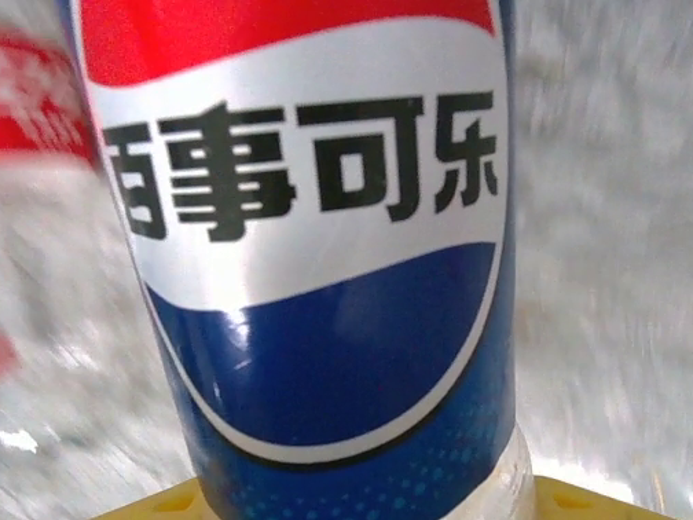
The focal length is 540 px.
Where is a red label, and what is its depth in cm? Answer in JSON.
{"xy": [2, 90], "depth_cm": 18.9}
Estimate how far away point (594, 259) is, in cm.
17.1
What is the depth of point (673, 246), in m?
0.162
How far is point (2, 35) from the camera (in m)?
0.192
